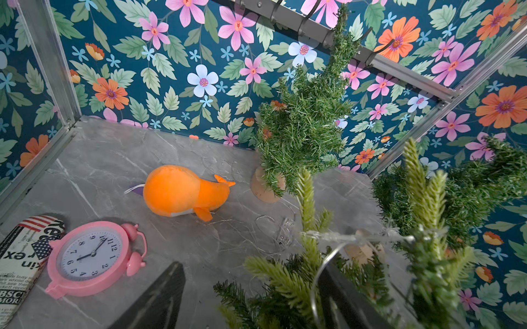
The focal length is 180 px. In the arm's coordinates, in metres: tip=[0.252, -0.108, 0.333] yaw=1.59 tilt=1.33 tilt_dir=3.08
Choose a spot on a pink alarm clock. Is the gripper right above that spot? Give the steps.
Pink alarm clock: at (92, 256)
Going straight down, the gripper lands: below the image
Offset right in the image ≈ -0.185 m
Offset up in the image ≈ 0.100 m
Image right, in the arm's axes = (cos(yaw), sin(yaw)) = (cos(1.59), sin(1.59)) = (-0.019, 1.000)
Image up, in the arm's axes = (-sin(yaw), cos(yaw)) = (-1.000, -0.019)
Move = offset right · image right + offset up · image up = -0.185 · (-0.019, 1.000) + 0.100 · (-1.000, -0.019) = (-0.096, -0.187) m
Target = tip + move = (0.252, -0.108) + (-0.096, -0.187) = (0.156, -0.295) m
Distance to move = √((-0.096)² + (-0.187)²) = 0.210 m
Lined up (within 0.02 m)? 0.210 ≥ 0.02, so no
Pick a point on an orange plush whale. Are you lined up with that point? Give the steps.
Orange plush whale: at (176, 193)
Going straight down, the gripper lands: below the image
Offset right in the image ≈ -0.087 m
Offset up in the image ≈ 0.212 m
Image right, in the arm's axes = (cos(yaw), sin(yaw)) = (cos(1.59), sin(1.59)) = (-0.019, 1.000)
Image up, in the arm's axes = (-sin(yaw), cos(yaw)) = (-1.000, -0.019)
Move = offset right · image right + offset up · image up = -0.087 · (-0.019, 1.000) + 0.212 · (-1.000, -0.019) = (-0.210, -0.091) m
Target = tip + move = (0.252, -0.108) + (-0.210, -0.091) = (0.042, -0.199) m
Distance to move = √((-0.210)² + (-0.091)²) = 0.229 m
Lined up (within 0.02 m)? 0.229 ≥ 0.02, so no
